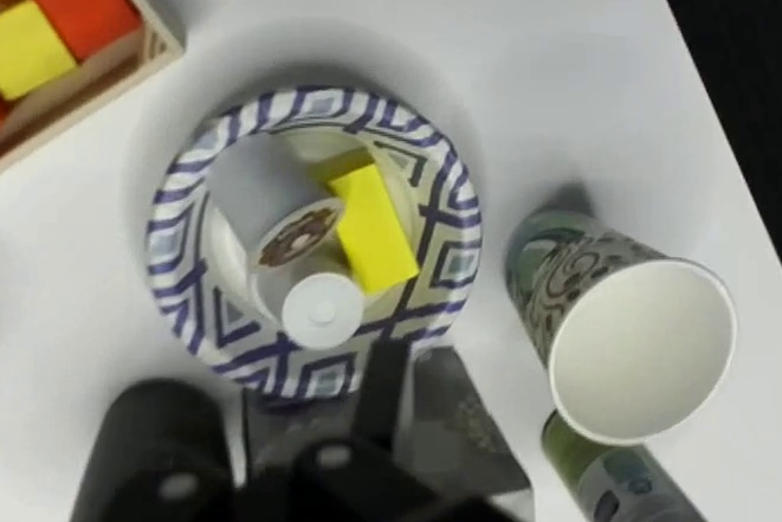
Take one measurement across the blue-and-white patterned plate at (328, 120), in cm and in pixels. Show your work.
True size ≈ 14.8 cm
Edge pixels: (171, 323), (452, 146)
Apparent size = √((452 - 171)² + (323 - 146)²) = 332 px
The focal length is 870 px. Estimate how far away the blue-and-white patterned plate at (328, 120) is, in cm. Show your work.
Distance = focal length · true size / apparent size = 870 · 14.8 / 332 = 38.8 cm
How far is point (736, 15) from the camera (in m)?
1.364
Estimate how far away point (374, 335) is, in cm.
43.3
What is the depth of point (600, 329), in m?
0.399
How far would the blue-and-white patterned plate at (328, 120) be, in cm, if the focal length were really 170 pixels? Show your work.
Distance = focal length · true size / apparent size = 170 · 14.8 / 332 = 7.6 cm
